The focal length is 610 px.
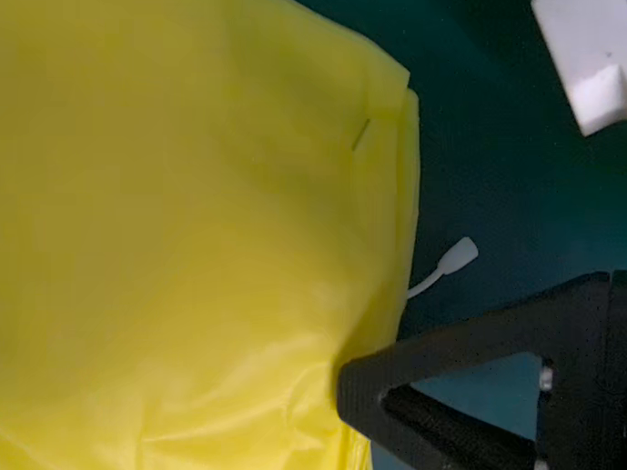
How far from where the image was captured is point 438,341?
5.81 inches

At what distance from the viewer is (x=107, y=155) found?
0.166m

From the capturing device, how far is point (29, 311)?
0.161m

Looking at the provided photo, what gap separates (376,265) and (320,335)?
24mm

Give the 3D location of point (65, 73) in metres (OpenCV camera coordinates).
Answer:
(-0.055, -0.036, 0.164)

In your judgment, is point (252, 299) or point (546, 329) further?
point (252, 299)

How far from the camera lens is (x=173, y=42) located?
169 millimetres

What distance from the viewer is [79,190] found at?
16.4 cm

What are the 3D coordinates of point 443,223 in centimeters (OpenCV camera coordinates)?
(4.7, -0.4, 21.1)

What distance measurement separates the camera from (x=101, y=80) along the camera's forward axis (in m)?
0.165

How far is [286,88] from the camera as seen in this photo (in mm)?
178

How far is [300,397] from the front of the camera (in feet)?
0.566

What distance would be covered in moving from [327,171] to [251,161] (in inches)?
0.82

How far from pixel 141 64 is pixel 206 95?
1.6 cm

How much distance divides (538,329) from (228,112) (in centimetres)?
9.6

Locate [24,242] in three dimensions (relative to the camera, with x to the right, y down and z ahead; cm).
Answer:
(-6.2, 0.2, 16.2)

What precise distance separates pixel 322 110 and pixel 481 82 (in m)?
0.070

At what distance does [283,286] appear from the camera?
0.171m
